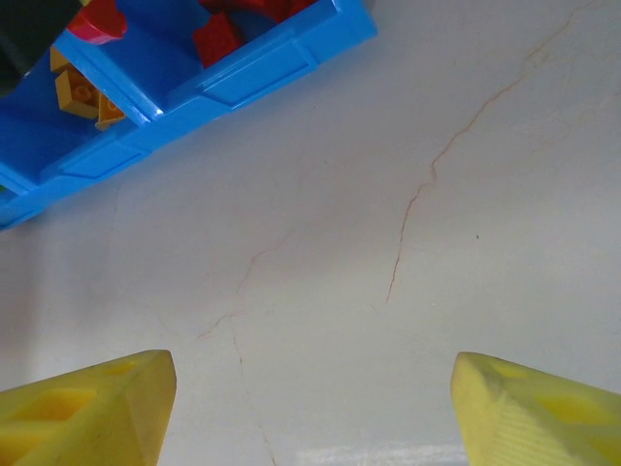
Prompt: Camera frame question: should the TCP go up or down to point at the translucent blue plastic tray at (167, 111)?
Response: Up

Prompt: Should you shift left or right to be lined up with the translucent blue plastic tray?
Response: Left

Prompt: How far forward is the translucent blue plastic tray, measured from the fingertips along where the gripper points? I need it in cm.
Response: 18.6 centimeters

